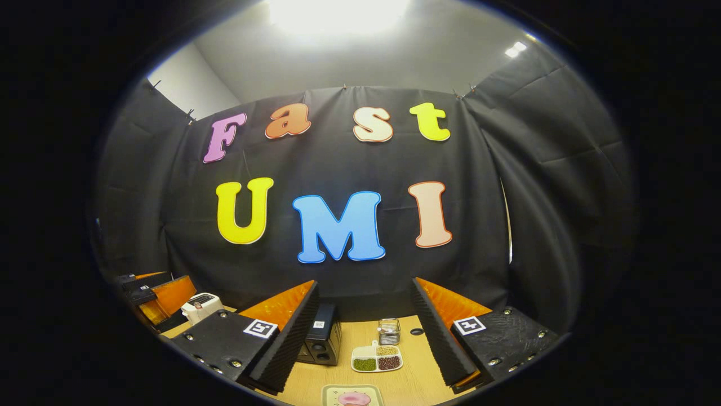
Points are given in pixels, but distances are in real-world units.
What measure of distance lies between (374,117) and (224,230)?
947mm

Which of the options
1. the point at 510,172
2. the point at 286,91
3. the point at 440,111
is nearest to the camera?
the point at 510,172

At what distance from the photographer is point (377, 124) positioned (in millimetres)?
781

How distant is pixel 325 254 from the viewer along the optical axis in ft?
2.242

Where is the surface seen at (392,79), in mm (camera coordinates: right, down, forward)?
(310, -1464, 1390)

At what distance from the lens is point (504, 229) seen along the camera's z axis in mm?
678

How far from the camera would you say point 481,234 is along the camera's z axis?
689 mm

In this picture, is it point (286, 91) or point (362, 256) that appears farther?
point (286, 91)

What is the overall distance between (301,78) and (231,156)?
1.430 metres

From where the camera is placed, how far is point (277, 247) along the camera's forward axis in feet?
2.220

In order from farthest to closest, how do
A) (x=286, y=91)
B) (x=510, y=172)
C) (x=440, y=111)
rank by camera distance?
1. (x=286, y=91)
2. (x=440, y=111)
3. (x=510, y=172)

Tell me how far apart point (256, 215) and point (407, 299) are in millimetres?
764

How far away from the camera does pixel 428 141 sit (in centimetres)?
77.8

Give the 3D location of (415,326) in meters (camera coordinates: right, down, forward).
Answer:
(0.218, 0.553, 0.562)

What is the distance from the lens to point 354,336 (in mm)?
537

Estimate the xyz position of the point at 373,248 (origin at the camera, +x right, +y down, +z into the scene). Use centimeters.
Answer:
(4.4, 18.4, 68.4)

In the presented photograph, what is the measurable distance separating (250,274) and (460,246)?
94.5 cm

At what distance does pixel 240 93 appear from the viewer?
4.435 feet

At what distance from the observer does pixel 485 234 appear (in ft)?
2.252

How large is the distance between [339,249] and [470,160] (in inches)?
30.16

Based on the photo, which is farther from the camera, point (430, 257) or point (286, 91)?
point (286, 91)

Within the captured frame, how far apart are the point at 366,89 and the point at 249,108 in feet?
2.332
